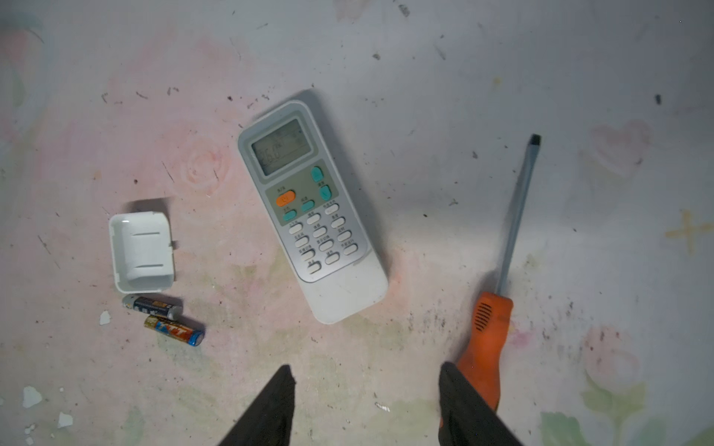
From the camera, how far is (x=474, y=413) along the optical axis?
69mm

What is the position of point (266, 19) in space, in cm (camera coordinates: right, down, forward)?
(-6.8, -14.1, 17.6)

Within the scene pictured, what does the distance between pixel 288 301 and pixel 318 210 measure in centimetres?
7.0

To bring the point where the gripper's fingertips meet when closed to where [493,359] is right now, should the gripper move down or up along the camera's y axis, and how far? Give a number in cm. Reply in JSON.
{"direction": "down", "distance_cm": 2.2}

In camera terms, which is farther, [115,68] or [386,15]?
[115,68]

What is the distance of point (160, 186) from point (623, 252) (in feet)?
1.075

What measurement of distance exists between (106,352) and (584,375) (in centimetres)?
36.2

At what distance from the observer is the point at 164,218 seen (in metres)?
0.189

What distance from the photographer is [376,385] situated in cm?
18.4

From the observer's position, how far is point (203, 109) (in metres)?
0.184

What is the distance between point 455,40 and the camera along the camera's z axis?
0.165m

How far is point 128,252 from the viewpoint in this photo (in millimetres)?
191

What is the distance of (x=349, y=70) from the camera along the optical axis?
173mm

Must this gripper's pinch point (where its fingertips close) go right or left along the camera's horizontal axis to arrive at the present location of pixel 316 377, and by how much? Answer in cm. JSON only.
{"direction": "left", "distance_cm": 3.4}

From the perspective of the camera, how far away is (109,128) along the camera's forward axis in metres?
0.192

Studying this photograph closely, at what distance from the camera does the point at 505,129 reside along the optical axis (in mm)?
166

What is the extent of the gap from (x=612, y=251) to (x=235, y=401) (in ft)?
0.942

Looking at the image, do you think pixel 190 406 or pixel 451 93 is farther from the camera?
pixel 190 406

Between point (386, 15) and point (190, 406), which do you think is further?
point (190, 406)

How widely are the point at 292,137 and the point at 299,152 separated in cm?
1.0

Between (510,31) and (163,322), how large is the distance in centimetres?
30.8

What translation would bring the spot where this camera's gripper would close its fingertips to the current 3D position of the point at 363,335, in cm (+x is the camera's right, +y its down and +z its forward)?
(0.2, 1.9, 8.8)

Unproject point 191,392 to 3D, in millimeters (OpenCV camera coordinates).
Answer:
(-136, 117, 199)

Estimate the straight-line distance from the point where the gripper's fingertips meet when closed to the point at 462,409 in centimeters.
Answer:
3.7

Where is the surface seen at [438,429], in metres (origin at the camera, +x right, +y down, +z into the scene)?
(0.054, 0.132, 0.181)
